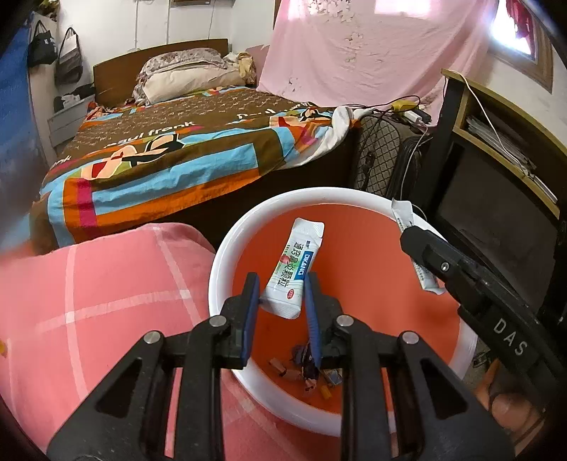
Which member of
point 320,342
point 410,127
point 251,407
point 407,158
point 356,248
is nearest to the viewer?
point 320,342

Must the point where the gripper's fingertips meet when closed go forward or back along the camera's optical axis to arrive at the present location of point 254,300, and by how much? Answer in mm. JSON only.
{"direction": "back", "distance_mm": 34}

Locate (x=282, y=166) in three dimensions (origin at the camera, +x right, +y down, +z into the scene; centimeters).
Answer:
(0.8, -14.7, 52.1)

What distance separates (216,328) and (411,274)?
263 mm

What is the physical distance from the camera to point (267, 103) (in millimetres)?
1013

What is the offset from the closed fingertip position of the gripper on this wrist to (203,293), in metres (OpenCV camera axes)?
(-0.065, 0.024, 0.045)

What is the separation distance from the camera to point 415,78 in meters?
0.60

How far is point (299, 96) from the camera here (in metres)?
1.15

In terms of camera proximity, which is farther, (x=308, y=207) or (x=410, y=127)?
(x=410, y=127)

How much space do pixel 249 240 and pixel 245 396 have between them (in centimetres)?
14.3

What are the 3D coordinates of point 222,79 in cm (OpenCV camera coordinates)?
(-46.5, -120.3, 145.4)

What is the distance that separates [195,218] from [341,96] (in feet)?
3.18

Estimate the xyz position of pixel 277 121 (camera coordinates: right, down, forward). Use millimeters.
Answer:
(-7, -362, 697)

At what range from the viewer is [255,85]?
1646 mm

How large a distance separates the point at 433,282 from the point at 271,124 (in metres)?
0.70

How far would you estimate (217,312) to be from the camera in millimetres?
143

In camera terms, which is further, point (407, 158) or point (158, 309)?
point (407, 158)

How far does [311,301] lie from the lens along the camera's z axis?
9.2 centimetres

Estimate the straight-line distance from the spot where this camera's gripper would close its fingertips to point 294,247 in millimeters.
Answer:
27

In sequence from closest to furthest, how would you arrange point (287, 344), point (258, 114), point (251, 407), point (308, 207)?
point (251, 407)
point (308, 207)
point (287, 344)
point (258, 114)

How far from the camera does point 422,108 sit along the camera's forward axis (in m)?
0.59

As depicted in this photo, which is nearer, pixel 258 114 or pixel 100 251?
pixel 100 251

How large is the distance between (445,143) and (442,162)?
0.174 feet

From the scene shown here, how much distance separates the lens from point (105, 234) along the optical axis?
0.34 m

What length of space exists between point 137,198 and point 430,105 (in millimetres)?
978

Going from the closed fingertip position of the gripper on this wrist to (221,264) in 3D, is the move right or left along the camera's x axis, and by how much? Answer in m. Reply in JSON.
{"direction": "left", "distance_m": 0.049}

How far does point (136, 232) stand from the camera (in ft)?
0.65
